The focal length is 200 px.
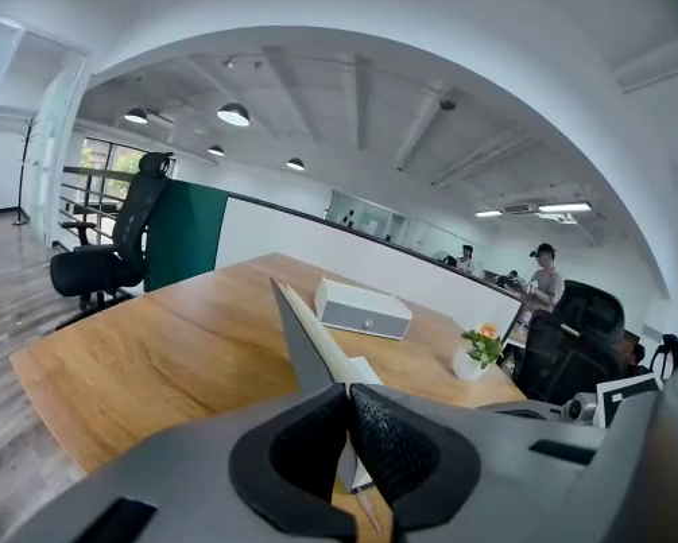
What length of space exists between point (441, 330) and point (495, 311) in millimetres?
579

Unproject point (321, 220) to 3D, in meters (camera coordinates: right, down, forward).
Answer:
(-0.090, -0.263, 1.030)

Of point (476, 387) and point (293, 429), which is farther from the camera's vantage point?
point (476, 387)

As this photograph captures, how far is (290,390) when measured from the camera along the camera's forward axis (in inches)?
10.16

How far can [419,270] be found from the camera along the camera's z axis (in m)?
1.01

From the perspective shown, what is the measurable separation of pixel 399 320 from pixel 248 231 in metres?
0.91

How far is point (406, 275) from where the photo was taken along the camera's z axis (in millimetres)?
1020

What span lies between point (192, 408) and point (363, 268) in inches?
36.44

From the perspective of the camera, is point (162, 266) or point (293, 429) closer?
point (293, 429)

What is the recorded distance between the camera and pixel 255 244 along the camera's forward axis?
41.80 inches

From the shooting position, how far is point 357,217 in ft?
19.03

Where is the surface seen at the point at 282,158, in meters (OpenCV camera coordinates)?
(-1.644, -3.305, 5.472)

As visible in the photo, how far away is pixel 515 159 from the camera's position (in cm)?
293.4

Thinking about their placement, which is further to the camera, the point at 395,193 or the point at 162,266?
the point at 395,193

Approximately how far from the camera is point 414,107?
314.9 cm

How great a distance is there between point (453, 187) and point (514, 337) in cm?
537.1

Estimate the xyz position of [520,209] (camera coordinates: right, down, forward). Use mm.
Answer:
(4208, -1534, 3700)

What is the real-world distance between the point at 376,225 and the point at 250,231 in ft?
16.75

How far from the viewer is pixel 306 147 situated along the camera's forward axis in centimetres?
543.8

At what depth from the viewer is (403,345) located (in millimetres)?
516

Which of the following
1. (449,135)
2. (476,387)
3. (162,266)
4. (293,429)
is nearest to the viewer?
(293,429)

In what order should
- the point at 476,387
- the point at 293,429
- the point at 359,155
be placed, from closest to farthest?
the point at 293,429
the point at 476,387
the point at 359,155

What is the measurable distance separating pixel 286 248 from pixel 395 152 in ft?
17.35
